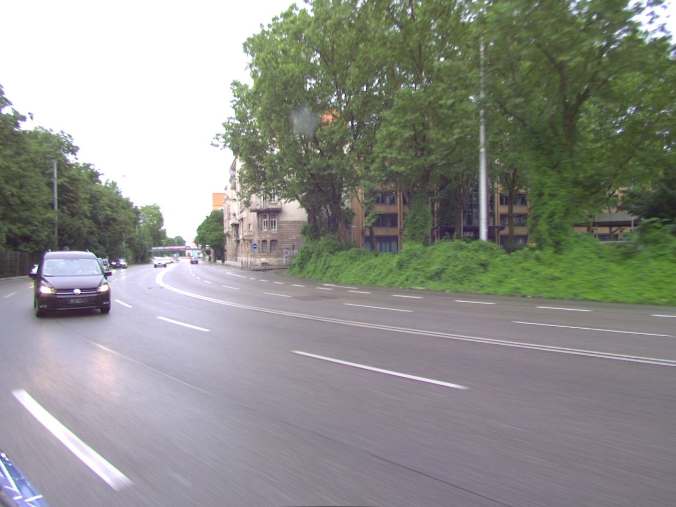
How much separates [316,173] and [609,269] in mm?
18503

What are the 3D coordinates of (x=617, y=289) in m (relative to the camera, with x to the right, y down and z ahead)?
(10.31, 1.29, 15.65)

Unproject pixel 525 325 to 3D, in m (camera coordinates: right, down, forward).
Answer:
(4.30, 1.60, 9.72)

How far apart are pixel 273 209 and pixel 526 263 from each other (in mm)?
42493

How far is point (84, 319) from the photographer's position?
1097cm

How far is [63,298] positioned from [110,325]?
2860 mm

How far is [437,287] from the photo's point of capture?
20941 millimetres

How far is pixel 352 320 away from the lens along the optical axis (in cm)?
1070

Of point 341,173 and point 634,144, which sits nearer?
point 634,144

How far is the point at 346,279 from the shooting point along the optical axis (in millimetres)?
27435

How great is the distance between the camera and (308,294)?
1896 cm

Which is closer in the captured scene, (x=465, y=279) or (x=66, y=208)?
(x=465, y=279)

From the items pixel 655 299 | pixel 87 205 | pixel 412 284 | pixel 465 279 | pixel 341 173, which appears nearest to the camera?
pixel 655 299

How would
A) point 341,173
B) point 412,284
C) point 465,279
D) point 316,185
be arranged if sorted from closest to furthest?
point 465,279
point 412,284
point 341,173
point 316,185

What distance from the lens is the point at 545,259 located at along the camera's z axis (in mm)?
19192

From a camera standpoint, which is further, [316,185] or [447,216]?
[447,216]

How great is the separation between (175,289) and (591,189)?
2179 centimetres

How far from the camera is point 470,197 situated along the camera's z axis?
47.6 m

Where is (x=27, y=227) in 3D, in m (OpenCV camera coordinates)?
(-26.71, -2.16, 35.96)

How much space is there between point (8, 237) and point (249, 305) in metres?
30.5

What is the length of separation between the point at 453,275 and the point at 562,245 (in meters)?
5.42

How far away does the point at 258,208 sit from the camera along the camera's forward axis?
187 ft

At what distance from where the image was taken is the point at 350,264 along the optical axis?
2924 cm
